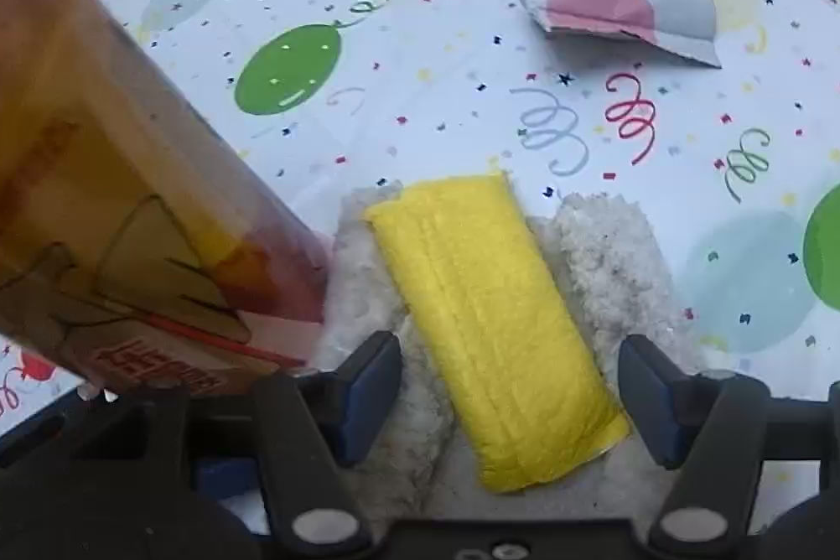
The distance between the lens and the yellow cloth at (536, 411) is 143 millimetres.
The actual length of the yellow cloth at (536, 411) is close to 85 millimetres.
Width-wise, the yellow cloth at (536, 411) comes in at 35 millimetres.
